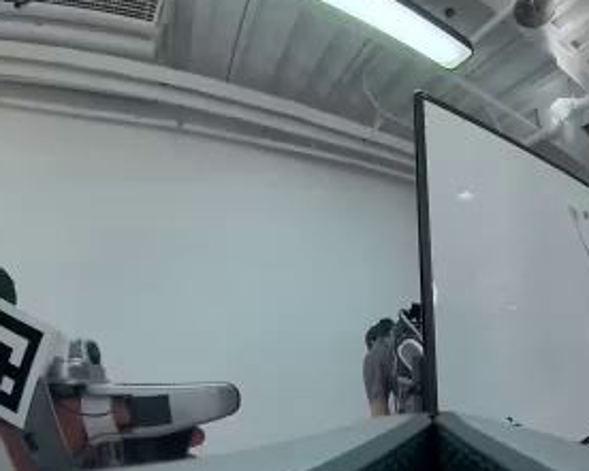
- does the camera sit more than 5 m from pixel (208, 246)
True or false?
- false
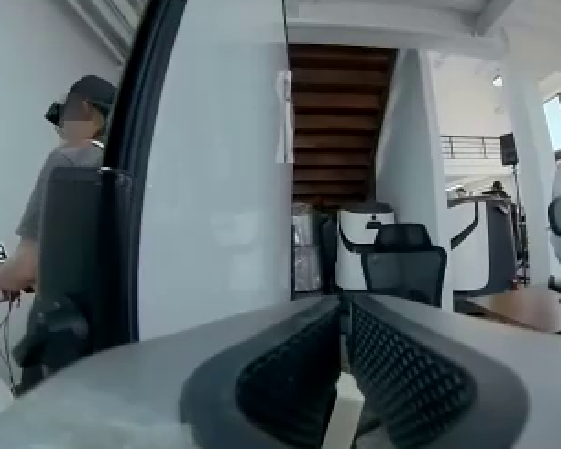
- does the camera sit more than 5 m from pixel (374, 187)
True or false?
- false
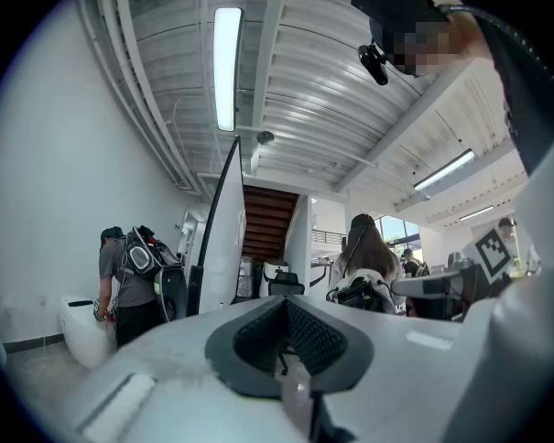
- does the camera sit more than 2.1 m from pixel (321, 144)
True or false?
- false
